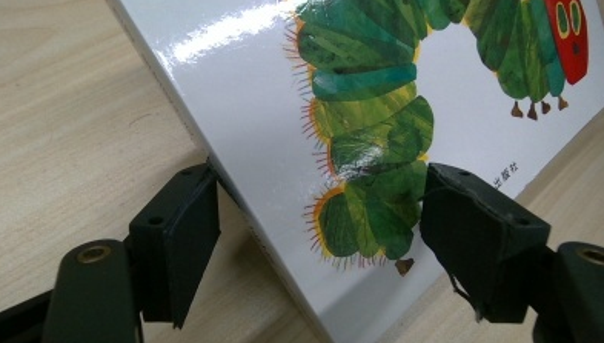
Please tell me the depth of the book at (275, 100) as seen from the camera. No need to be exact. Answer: 0.08 m or so.
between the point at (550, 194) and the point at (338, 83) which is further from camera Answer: The point at (550, 194) is further away.
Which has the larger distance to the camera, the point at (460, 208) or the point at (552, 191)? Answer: The point at (552, 191) is further away.
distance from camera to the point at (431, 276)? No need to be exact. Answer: Looks like 0.10 m.
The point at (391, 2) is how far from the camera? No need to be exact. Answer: I'd say 0.10 m.
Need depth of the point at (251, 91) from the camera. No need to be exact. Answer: Estimated at 0.08 m.
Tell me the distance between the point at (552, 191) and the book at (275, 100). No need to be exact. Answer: approx 0.15 m
